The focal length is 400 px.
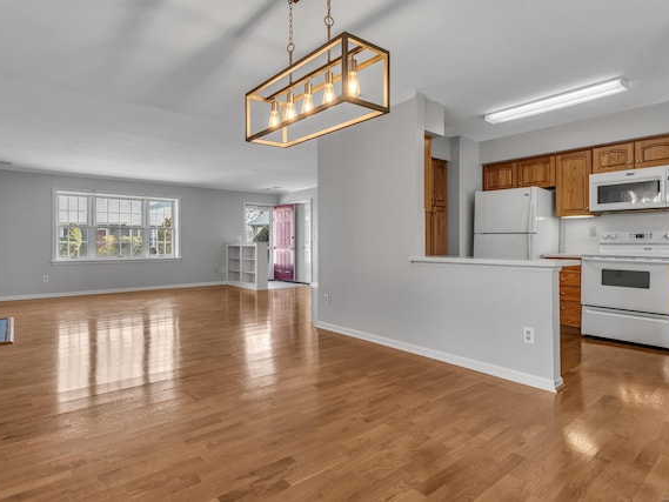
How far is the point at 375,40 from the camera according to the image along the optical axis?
280cm

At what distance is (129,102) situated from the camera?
387cm

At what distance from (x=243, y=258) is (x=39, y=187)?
4222 mm

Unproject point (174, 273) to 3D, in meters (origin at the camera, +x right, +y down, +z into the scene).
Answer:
(-3.70, 0.52, 9.06)

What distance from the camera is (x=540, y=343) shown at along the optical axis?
116 inches

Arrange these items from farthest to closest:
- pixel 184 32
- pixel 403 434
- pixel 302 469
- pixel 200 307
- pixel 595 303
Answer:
pixel 200 307, pixel 595 303, pixel 184 32, pixel 403 434, pixel 302 469

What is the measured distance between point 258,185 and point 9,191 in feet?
15.4

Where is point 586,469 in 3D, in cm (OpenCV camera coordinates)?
(116, 101, 187)

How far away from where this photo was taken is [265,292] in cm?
837

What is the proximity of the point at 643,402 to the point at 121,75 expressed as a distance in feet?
15.0

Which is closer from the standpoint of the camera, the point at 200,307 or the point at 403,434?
the point at 403,434

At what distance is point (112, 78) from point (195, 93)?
2.25 feet

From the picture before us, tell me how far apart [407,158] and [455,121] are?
125 centimetres

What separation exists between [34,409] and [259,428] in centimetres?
149

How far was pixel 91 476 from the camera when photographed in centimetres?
175

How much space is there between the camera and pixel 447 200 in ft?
17.4

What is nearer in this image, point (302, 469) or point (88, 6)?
point (302, 469)

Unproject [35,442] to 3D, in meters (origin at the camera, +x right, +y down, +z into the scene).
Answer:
(-1.57, 1.01, 2.04)

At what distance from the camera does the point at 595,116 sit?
4.54m

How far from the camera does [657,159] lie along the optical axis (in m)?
4.25

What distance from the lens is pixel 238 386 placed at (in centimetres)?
289

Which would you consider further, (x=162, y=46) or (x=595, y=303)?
(x=595, y=303)

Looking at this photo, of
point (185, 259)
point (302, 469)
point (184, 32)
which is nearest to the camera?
point (302, 469)
